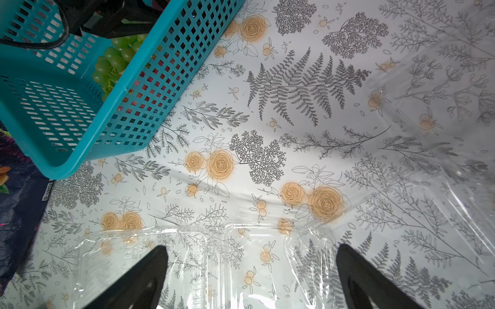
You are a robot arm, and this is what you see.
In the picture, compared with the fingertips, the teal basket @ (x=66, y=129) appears higher.
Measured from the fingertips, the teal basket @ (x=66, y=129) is 29.0 centimeters away.
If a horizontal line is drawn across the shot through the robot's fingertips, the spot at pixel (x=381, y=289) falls below it.
